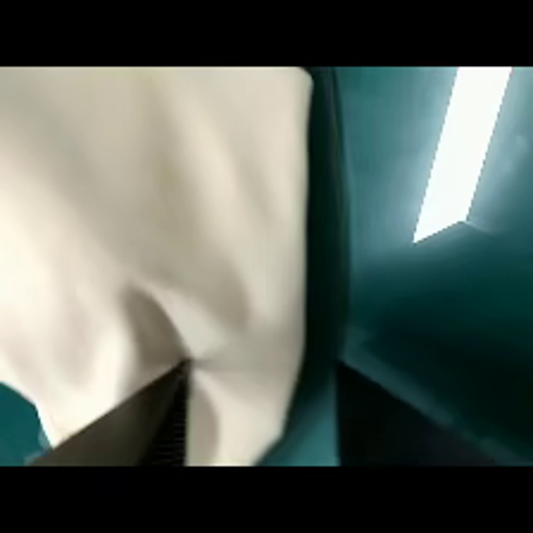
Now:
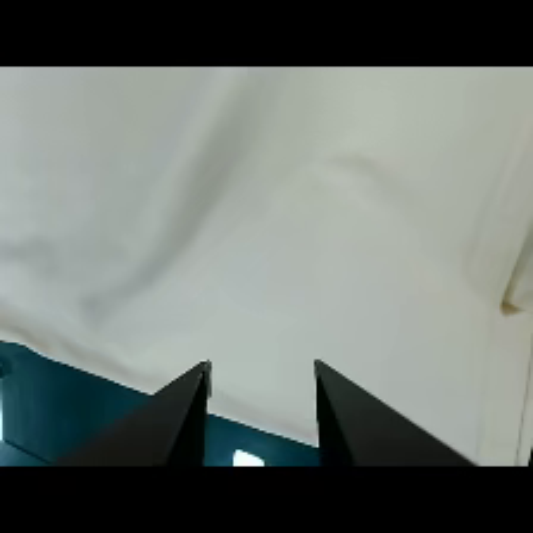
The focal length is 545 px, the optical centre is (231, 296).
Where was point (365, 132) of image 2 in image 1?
out of view
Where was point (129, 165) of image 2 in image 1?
out of view
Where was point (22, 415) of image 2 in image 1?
out of view
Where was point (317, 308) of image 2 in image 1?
out of view
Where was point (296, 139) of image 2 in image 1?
out of view
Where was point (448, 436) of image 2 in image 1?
out of view
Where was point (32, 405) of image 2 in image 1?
out of view
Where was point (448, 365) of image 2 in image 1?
out of view
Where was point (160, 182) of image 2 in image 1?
out of view
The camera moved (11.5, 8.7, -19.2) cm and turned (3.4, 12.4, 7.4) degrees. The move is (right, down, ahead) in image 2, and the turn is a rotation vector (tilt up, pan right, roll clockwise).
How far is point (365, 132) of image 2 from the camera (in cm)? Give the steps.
Match in image 1: out of view, so can't triangulate
Estimated depth ≈ 26.9 cm
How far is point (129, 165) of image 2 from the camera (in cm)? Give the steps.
Match in image 1: out of view, so can't triangulate
Estimated depth ≈ 33.5 cm
